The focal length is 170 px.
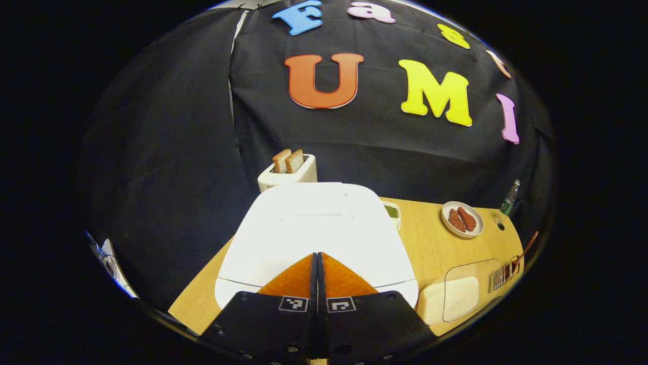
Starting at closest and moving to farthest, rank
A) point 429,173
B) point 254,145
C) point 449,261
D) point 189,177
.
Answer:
point 449,261
point 189,177
point 429,173
point 254,145

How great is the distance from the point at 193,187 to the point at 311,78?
67.5 centimetres

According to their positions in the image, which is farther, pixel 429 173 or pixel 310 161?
pixel 429 173

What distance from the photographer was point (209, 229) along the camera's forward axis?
23.54 inches

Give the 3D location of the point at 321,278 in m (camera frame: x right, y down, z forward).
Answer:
(-0.002, 0.077, 0.100)

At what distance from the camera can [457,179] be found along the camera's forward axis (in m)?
0.550

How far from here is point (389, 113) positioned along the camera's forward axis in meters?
0.522

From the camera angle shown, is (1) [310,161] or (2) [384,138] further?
(2) [384,138]

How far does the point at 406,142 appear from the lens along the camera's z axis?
1.838ft

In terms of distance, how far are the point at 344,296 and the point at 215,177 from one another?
0.708 metres

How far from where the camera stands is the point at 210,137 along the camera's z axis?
50.8 centimetres

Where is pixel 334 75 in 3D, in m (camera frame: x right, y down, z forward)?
(0.039, -0.470, 0.479)

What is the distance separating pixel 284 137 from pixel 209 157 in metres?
0.335

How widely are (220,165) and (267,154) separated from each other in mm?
222

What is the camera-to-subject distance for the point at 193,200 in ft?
1.660

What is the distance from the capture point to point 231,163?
25.02 inches

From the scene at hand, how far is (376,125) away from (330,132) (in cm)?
18.4

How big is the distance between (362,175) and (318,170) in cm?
18.8

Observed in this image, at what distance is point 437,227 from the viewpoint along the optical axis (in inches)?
16.17

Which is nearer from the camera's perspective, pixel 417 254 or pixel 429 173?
pixel 417 254

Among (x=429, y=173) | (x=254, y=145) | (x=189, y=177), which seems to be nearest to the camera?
(x=189, y=177)

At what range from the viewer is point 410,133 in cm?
53.8

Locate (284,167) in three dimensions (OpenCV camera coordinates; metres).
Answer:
(-0.109, -0.055, 0.437)
